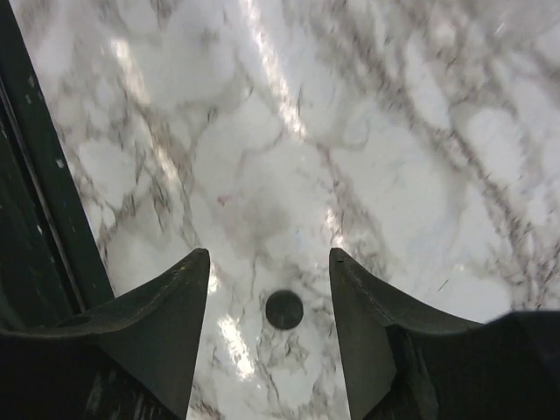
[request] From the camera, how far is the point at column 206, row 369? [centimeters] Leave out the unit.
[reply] 27.8
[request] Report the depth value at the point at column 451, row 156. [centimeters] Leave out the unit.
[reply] 27.6
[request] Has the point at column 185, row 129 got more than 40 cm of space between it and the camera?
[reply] no
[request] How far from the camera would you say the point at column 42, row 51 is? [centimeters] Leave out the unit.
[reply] 27.0
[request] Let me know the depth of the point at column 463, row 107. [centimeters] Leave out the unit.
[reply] 27.5
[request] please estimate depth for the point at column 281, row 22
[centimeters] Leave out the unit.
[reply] 27.1
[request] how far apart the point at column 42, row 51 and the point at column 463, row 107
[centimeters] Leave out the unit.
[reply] 33.9
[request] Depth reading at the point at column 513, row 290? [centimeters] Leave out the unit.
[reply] 28.0
